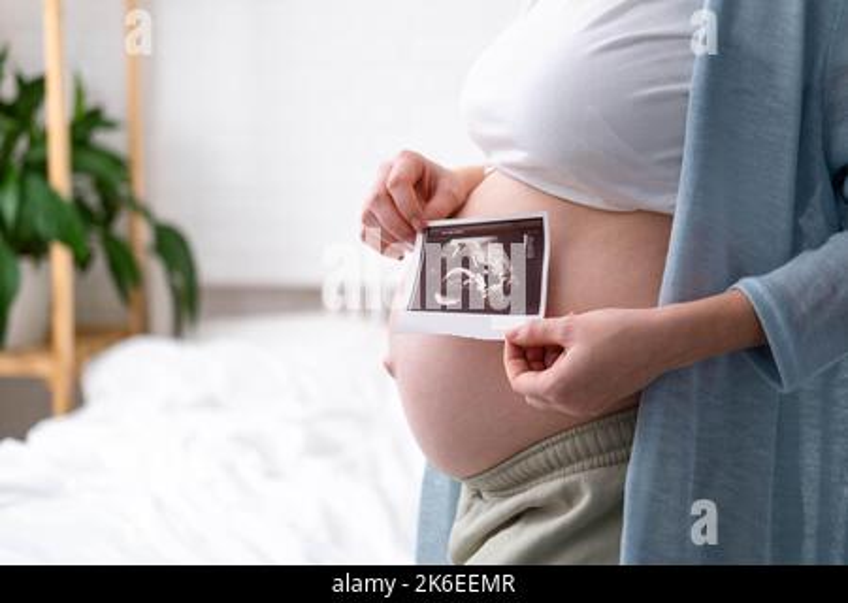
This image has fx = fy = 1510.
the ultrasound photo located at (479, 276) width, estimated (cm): 11
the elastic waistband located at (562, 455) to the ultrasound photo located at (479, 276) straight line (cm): 14
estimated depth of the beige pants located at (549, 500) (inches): 43
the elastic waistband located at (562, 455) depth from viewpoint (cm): 108
